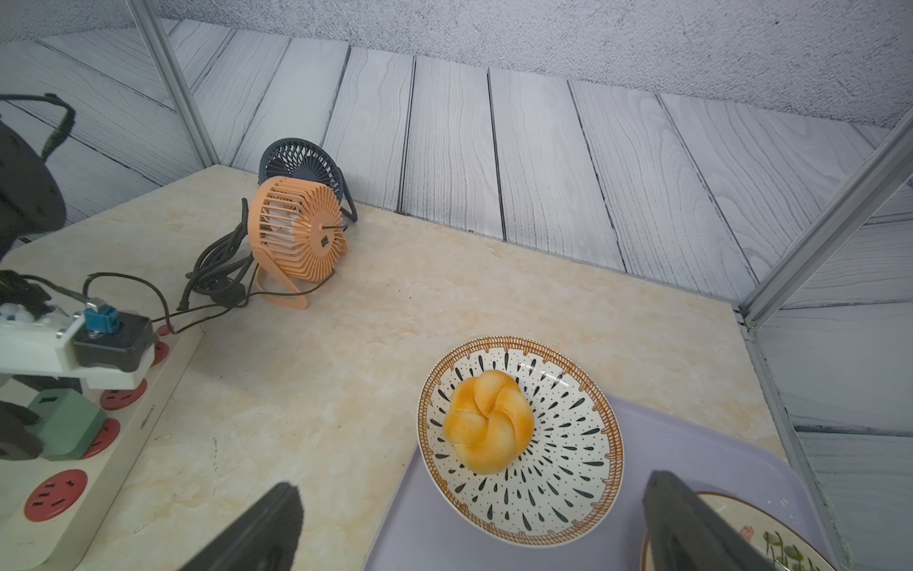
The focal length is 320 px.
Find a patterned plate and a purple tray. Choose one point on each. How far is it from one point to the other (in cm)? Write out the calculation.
Patterned plate: at (583, 395), depth ≈ 34.1 cm
Purple tray: at (692, 445), depth ≈ 34.3 cm
Difference in the image plane ≈ 12.9 cm
Depth difference = 34.3 - 34.1 = 0.2 cm
Straight-line distance = √(difference in the image plane² + depth difference²) = √(12.9² + 0.2²) = 12.9 cm
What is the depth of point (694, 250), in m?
0.508
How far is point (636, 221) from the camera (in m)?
0.515
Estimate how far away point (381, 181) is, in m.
0.655
